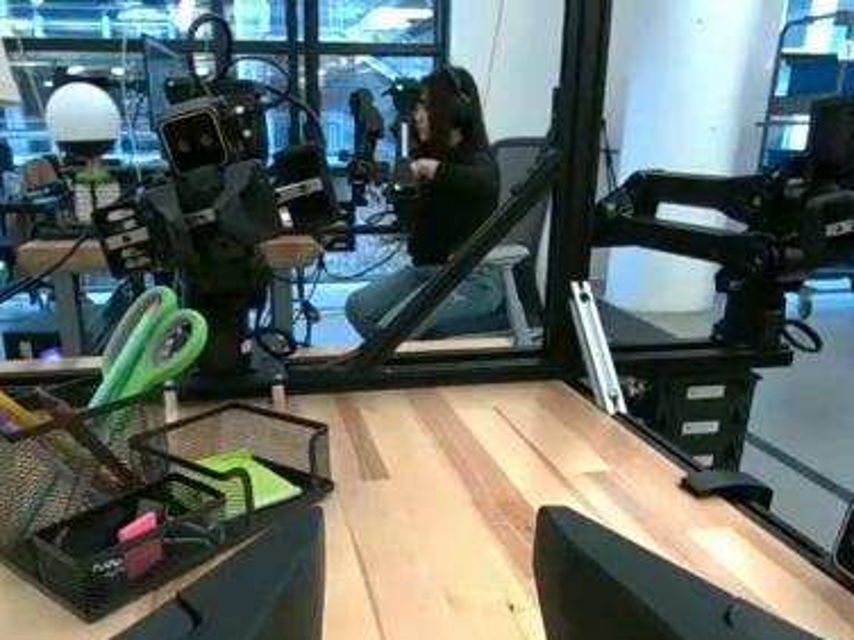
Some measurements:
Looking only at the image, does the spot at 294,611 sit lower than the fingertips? yes
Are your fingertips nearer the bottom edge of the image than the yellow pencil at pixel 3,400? yes
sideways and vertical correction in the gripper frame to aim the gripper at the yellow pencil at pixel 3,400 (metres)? left by 0.214 metres; down by 0.075 metres
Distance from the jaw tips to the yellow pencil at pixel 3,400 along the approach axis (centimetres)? 28.7 centimetres
